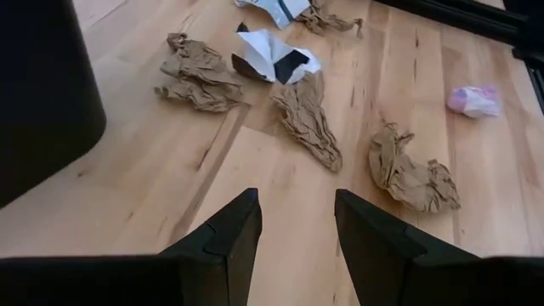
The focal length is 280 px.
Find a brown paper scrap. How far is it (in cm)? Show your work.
Location: (420, 185)
Opposite edges: (372, 137), (444, 208)
Size in the image = sqrt((444 - 372)**2 + (208 - 137)**2) = 101 px
Physical size ~ 9.3 cm
Depth = focal length * physical size / size in the image = 280 * 9.3 / 101 = 25.8 cm
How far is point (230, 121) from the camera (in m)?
0.282
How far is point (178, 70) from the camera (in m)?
0.276
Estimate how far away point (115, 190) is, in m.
0.225
